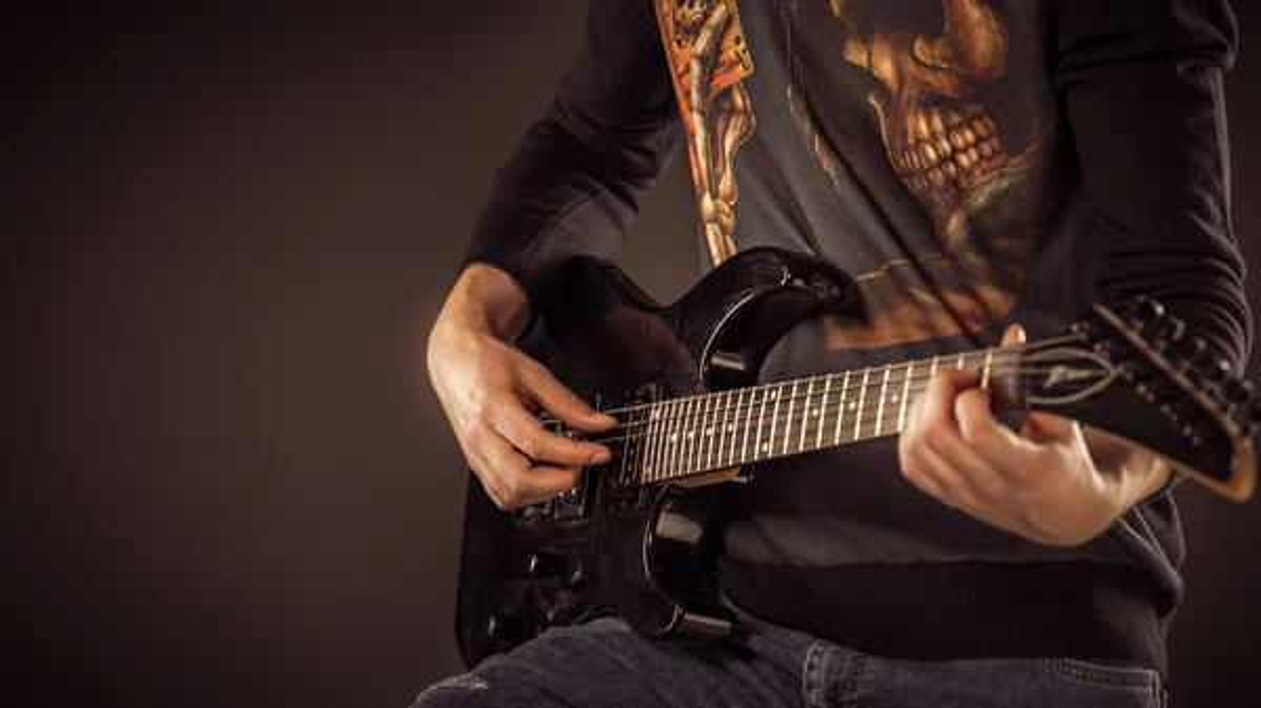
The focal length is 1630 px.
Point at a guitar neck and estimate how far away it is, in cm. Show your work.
Position in the image: (778, 417)
Edges: (623, 463), (993, 366)
Size in the image = √((993 - 623)² + (463 - 366)²) = 383 px
Real size ≈ 30.0 cm
Distance = focal length · real size / size in the image = 1630 · 30.0 / 383 = 127.7 cm
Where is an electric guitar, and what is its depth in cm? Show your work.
Position in the image: (747, 425)
Edges: (469, 494), (1213, 356)
Size in the image = √((1213 - 469)² + (494 - 356)²) = 757 px
Real size ≈ 65.1 cm
Distance = focal length · real size / size in the image = 1630 · 65.1 / 757 = 140.2 cm
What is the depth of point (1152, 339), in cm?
102.5
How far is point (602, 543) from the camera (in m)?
1.480
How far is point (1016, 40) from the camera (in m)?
1.296
